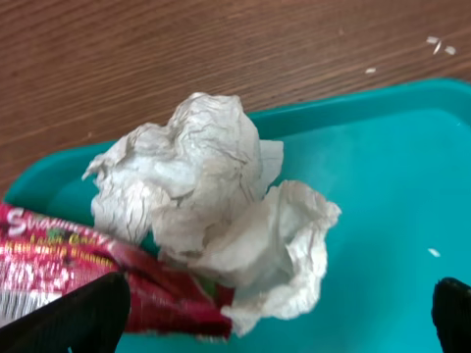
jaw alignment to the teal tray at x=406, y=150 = 3 inches right, 0 inches up
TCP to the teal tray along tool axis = 5 inches
